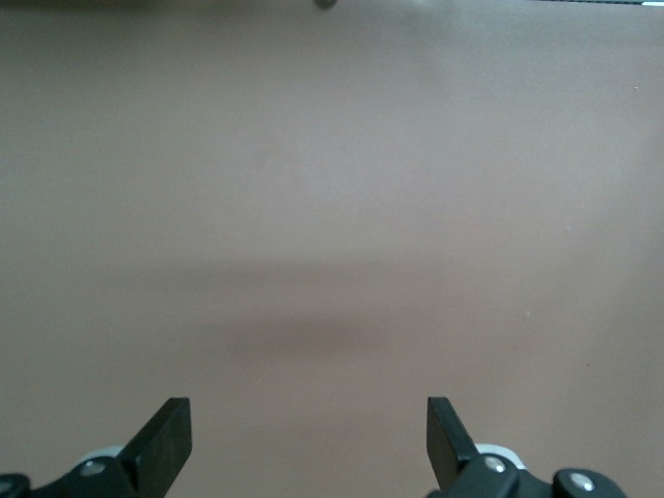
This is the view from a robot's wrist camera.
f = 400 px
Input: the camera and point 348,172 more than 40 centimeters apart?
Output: Yes
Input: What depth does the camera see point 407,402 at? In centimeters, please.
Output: Depth: 54.3 centimeters.
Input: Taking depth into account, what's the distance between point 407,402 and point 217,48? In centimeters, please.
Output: Best guess: 51.2 centimeters.
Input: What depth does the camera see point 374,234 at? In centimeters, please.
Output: About 51.6 centimeters.
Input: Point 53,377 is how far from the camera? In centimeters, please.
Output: It's roughly 51.0 centimeters from the lens.
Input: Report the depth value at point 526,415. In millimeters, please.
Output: Approximately 557 millimeters.
